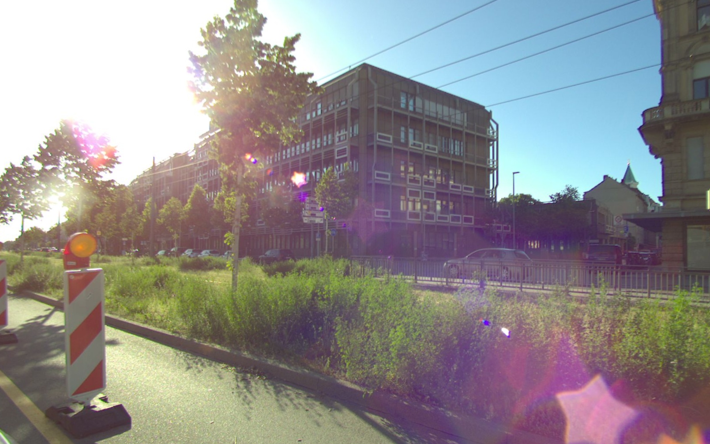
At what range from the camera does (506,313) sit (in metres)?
9.91

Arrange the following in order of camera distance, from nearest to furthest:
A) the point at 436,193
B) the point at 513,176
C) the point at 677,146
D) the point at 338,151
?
the point at 677,146, the point at 513,176, the point at 338,151, the point at 436,193

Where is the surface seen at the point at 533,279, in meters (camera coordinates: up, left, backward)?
(-2.11, -6.77, -16.46)

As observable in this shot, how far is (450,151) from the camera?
181ft

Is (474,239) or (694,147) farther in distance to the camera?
(474,239)

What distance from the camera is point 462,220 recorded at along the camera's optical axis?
184 ft

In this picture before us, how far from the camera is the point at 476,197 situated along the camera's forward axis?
58.3m

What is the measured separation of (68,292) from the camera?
13445 mm

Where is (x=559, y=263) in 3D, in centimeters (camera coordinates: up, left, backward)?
(-124, -622, -1320)

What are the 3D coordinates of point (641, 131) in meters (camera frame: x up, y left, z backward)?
(5.01, -16.35, -24.86)

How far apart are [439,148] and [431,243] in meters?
11.8

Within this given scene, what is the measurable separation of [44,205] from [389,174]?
32723 mm

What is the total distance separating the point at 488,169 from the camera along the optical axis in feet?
201

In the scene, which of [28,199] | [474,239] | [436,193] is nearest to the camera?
[28,199]

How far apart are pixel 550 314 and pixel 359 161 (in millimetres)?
39863

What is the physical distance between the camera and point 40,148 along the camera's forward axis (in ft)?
47.7

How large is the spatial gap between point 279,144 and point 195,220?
55.8 m

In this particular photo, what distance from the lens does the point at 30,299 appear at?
12763mm

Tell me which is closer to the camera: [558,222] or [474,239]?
[558,222]

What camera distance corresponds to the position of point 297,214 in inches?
1802

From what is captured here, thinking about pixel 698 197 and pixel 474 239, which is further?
pixel 474 239

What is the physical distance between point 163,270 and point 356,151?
2573 cm

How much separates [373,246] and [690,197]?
29691 millimetres
